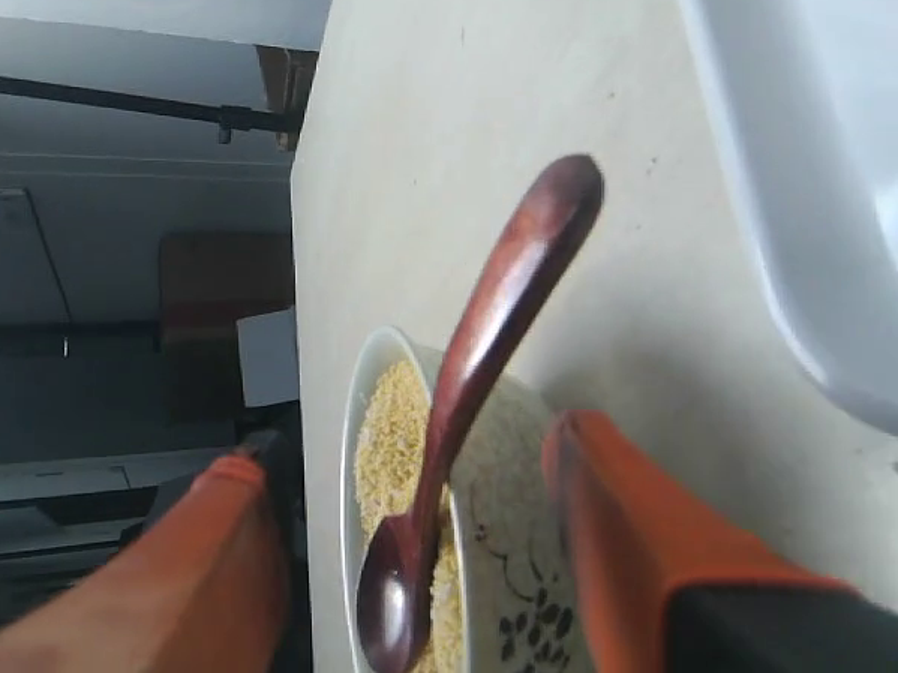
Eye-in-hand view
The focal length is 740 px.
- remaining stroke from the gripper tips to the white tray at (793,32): 4.7 cm
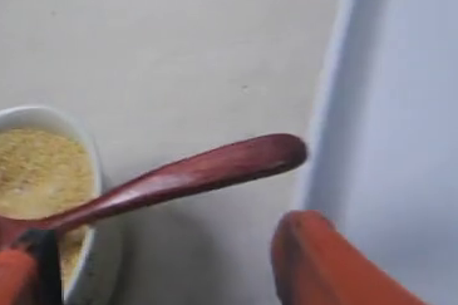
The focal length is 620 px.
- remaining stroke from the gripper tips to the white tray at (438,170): 10.4 cm
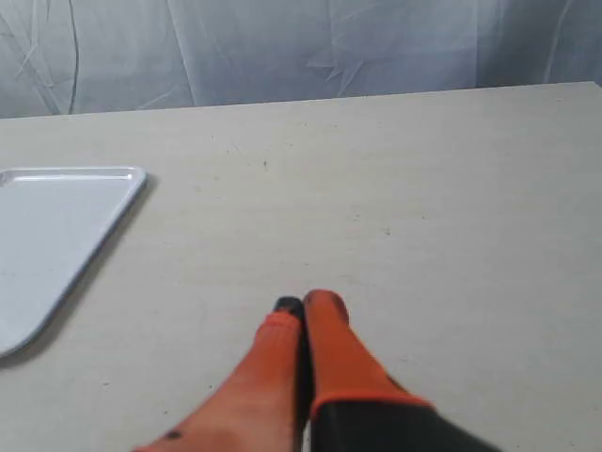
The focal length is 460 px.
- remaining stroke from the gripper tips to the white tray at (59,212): 34.8 cm
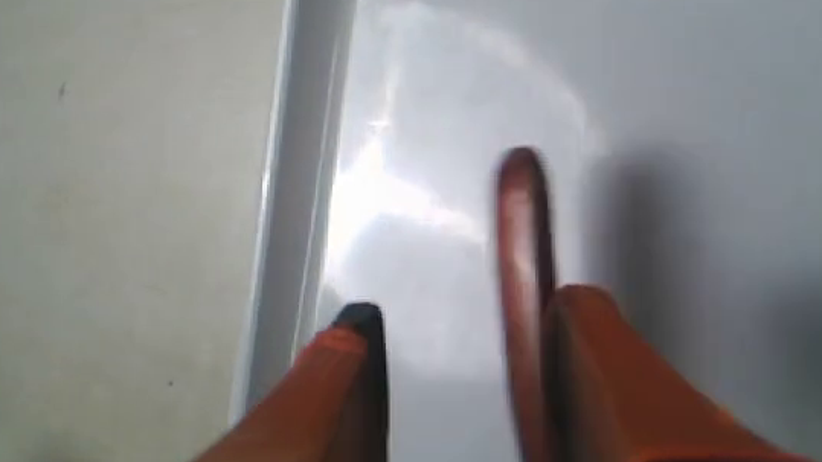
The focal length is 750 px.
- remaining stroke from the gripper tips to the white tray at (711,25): 4.4 cm
